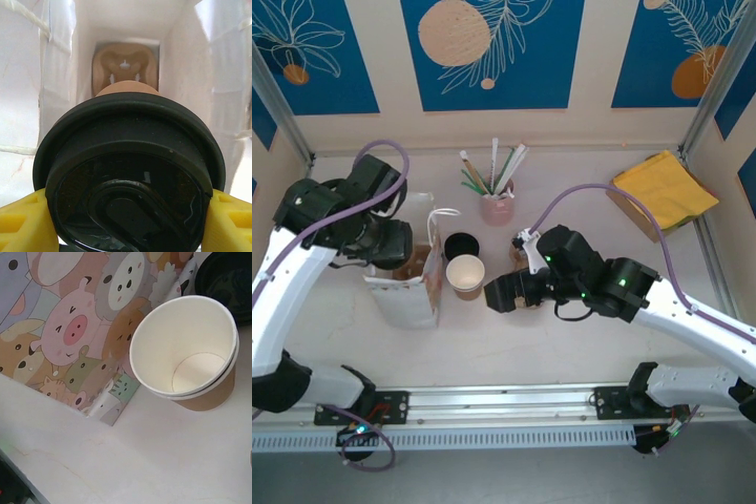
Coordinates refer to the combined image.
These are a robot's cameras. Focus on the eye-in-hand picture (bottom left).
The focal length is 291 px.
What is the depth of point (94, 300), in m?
0.228
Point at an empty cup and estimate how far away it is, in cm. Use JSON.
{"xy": [185, 348], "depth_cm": 30.4}
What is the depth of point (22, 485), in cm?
42.0
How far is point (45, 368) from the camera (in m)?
0.237
